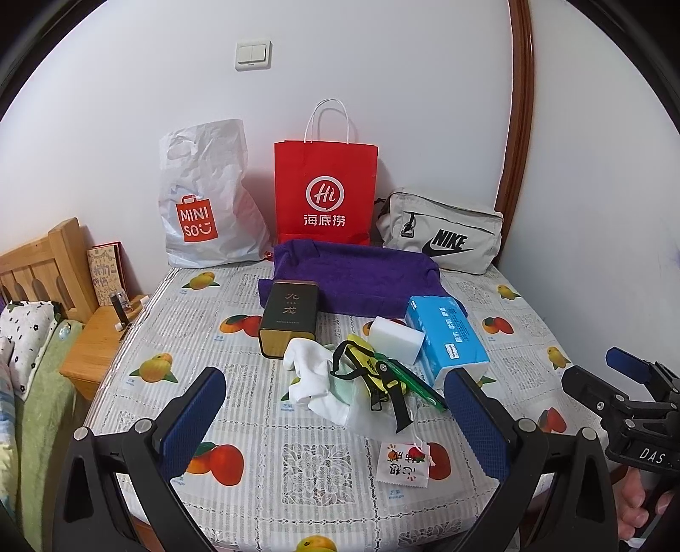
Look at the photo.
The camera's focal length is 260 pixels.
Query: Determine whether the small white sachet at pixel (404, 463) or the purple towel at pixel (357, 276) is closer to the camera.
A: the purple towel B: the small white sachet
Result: B
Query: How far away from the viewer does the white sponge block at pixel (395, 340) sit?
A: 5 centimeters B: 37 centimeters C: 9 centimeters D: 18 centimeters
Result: B
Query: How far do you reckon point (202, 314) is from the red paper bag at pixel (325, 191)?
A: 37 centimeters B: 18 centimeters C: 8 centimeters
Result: A
